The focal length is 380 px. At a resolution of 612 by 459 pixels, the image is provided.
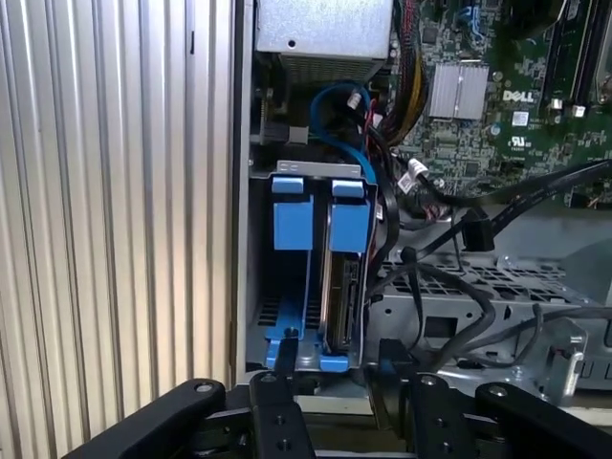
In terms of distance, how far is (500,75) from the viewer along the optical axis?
0.311 meters

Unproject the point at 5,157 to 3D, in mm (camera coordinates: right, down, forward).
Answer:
(-282, -71, 349)

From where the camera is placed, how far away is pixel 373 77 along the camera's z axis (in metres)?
0.309

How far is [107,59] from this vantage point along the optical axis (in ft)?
1.085

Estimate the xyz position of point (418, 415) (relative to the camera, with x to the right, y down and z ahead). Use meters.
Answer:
(0.027, 0.045, 0.092)

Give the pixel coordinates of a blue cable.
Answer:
(315, 113)

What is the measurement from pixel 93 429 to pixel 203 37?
42.4 cm

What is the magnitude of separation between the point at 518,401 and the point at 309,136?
19.5cm

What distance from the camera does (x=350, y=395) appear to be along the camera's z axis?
8.58 inches

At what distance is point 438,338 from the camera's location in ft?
0.924

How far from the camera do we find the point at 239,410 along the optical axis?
0.343 ft

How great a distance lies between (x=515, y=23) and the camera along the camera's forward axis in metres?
0.275

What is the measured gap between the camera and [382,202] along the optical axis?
243mm

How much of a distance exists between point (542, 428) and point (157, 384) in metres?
0.400

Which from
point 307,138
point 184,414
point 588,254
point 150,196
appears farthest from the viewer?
point 150,196

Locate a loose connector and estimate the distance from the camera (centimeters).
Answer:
(475, 232), 16.5 centimeters

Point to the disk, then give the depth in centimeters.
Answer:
(343, 304), 22.1 centimeters

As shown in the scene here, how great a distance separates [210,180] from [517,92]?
0.918ft

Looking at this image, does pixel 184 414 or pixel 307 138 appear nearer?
pixel 184 414

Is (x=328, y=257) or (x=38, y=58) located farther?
(x=38, y=58)
